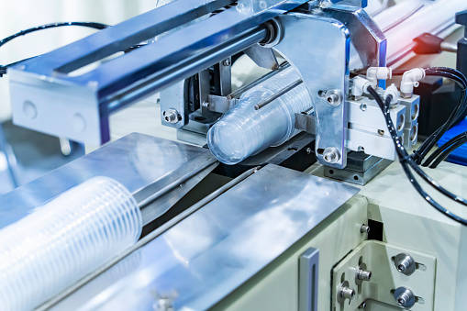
The z-distance from the camera to the transparent plastic container at pixel <260, 122> is 103.7 cm.
Looking through the camera, the spot at <410, 111> is about 101.1 cm away.
In the real scene, the transparent plastic container at pixel <260, 122> and the white plastic fitting at pixel <411, 81> are separated by 14.7 cm, point to point.
